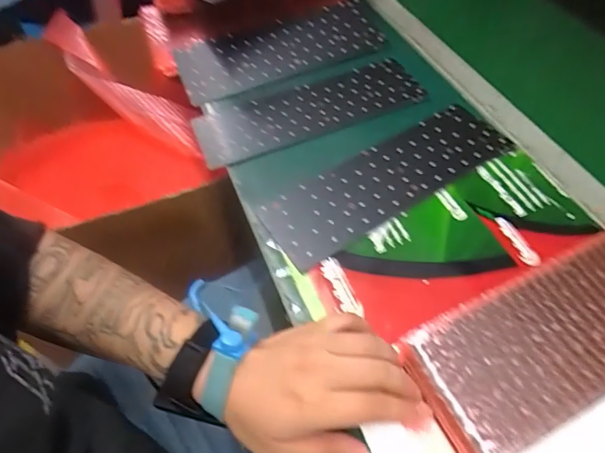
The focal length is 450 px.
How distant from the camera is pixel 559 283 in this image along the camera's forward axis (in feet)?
1.167

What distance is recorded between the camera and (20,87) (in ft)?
3.450

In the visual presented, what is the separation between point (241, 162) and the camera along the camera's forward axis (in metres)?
0.506

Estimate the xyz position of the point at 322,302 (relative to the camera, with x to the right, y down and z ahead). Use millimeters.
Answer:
(19, 69, 402)

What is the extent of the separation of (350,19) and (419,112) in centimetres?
19.6

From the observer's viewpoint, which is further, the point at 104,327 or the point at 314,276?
the point at 314,276

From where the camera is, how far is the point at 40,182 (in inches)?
41.29

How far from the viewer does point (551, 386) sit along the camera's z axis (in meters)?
0.307

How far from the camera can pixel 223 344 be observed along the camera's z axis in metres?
0.336

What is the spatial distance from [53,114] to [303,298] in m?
0.923

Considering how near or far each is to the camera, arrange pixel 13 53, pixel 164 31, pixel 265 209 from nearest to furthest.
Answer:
pixel 265 209 → pixel 164 31 → pixel 13 53

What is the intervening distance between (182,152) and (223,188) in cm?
36.7

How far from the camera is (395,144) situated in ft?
1.652

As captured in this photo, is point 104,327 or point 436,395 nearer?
point 436,395

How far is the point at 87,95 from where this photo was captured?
3.443ft

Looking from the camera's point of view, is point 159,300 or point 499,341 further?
point 159,300

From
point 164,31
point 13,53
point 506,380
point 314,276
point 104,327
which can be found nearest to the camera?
point 506,380

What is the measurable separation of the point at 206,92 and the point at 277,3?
15.7cm

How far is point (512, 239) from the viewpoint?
415 mm

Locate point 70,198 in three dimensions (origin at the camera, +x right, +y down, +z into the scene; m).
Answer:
(-0.522, -0.064, 1.043)

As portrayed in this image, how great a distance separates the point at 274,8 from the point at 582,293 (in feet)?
1.687

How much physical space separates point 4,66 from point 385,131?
0.962 meters

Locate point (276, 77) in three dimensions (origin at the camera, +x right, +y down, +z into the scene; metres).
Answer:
(-0.034, -0.201, 0.606)
